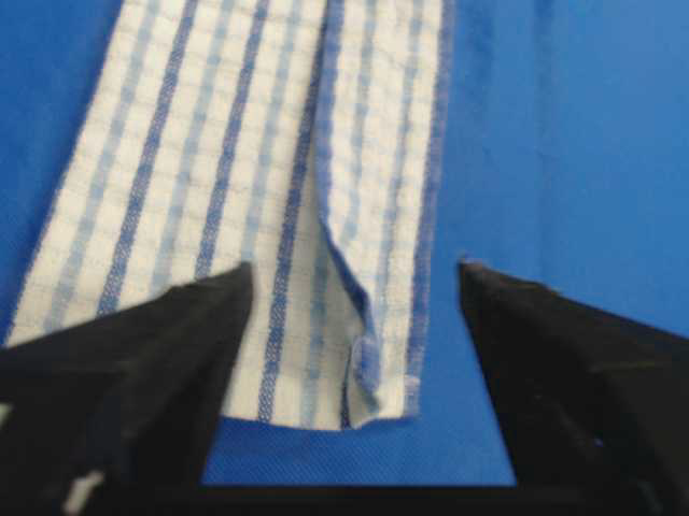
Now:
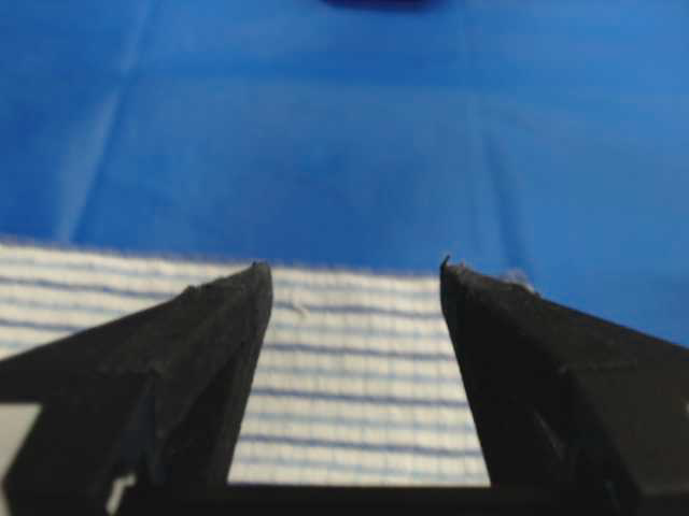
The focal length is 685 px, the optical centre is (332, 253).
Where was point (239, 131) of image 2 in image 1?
out of view
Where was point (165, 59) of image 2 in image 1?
out of view
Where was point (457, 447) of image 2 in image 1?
[433, 0]
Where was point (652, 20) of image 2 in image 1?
out of view
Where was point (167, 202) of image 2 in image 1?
out of view
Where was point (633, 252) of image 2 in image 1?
out of view
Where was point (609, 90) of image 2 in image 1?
out of view
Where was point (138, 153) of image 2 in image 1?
out of view
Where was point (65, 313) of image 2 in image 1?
out of view
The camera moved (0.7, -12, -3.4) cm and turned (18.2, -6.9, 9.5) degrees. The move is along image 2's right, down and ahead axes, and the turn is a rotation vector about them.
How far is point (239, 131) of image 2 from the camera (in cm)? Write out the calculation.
In image 1: out of view, so can't triangulate
Depth ≈ 49.5 cm
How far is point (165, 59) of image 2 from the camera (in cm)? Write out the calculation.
In image 1: out of view, so can't triangulate
Depth ≈ 54.7 cm
